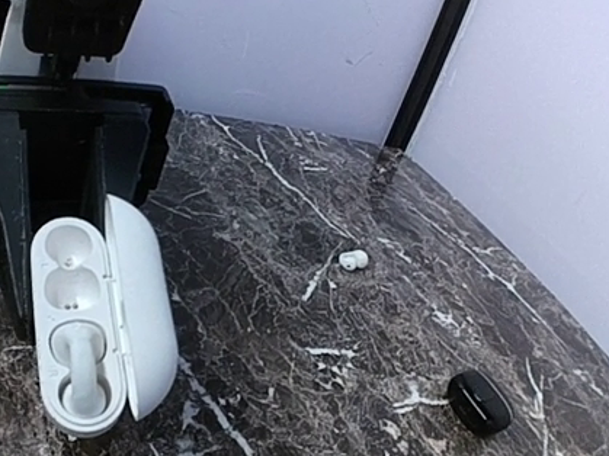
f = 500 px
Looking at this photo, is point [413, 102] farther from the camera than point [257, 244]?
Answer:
Yes
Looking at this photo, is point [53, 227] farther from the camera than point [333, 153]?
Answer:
No
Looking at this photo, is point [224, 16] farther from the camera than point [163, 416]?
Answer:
Yes
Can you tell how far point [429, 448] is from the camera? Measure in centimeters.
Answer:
Point [429, 448] sits about 29.5 centimeters away.
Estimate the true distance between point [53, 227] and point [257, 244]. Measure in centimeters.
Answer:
About 28.7 centimeters, straight-line.
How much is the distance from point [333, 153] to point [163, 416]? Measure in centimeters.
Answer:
Roughly 50.8 centimeters in a straight line.
